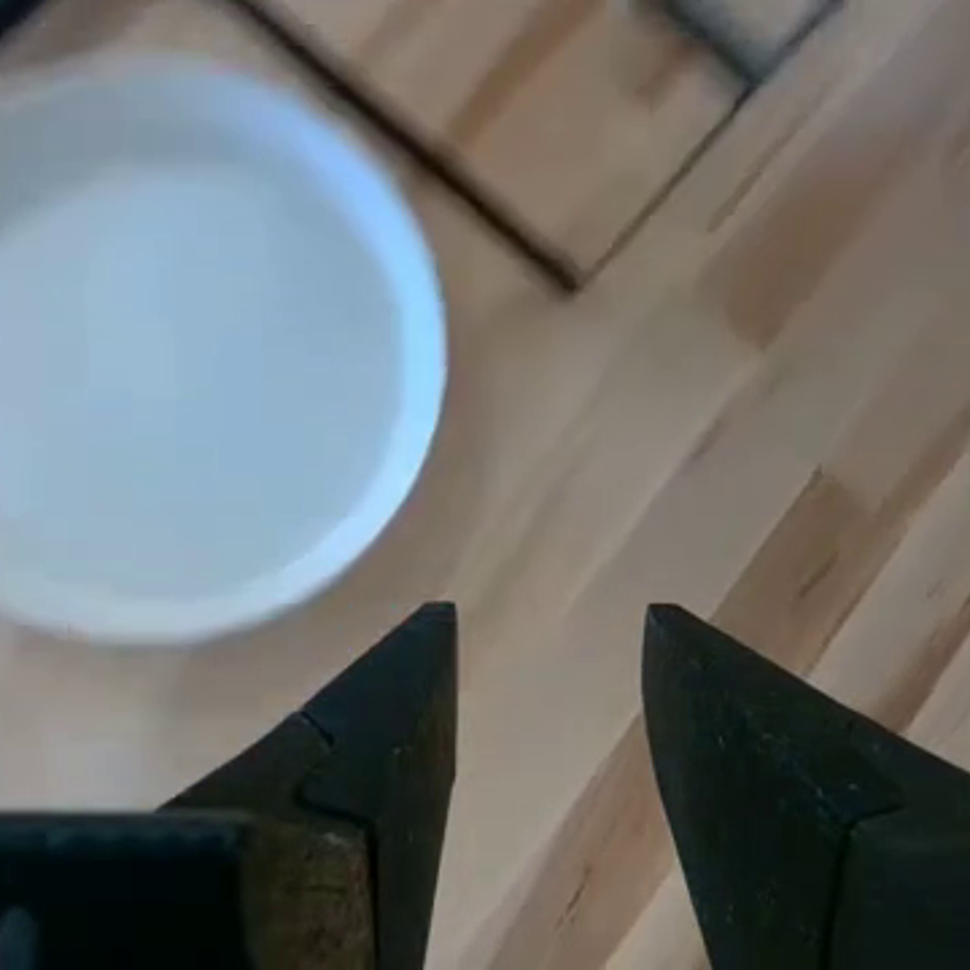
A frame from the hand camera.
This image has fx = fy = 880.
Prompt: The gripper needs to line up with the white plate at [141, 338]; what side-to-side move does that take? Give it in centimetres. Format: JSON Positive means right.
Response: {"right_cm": -12.7}

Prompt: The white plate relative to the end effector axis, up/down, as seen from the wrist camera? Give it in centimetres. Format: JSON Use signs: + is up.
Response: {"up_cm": 0.4}

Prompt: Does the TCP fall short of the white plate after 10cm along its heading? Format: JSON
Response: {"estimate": true}

